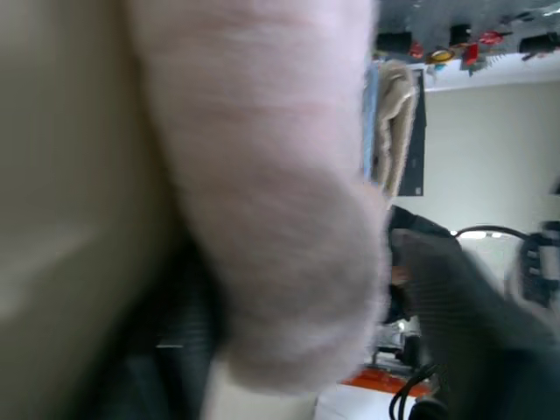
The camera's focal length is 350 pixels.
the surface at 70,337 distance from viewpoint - 6.2 centimeters
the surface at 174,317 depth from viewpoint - 6.5 centimeters
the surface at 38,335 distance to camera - 5.9 centimeters
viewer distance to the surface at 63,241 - 6.3 centimeters
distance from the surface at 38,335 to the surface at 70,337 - 0.5 centimeters
